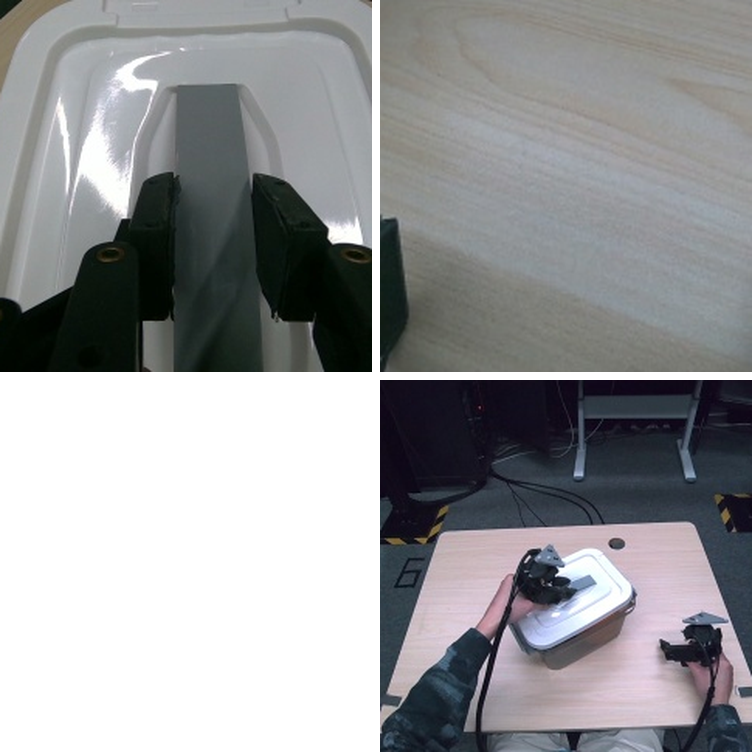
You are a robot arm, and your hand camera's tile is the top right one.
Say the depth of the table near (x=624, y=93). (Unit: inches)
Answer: 5 inches
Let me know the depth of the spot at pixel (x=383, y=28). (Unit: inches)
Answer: 6 inches
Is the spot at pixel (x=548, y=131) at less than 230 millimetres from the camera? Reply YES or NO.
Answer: YES
